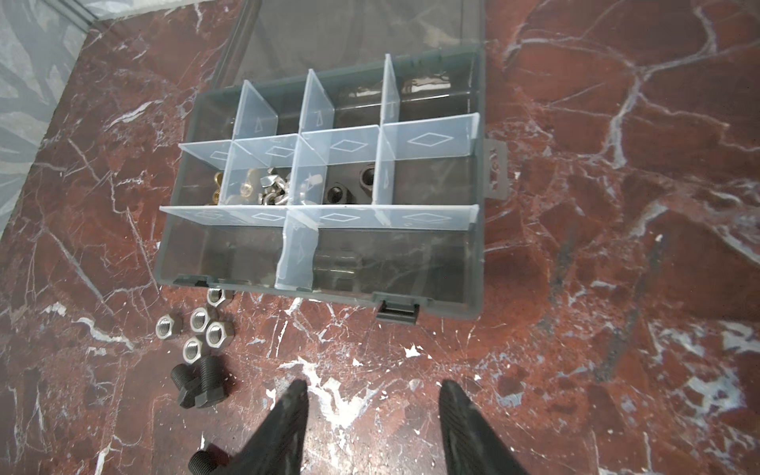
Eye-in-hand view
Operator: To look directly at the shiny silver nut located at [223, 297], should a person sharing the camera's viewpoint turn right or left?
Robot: left
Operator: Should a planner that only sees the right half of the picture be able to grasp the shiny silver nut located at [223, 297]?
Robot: no
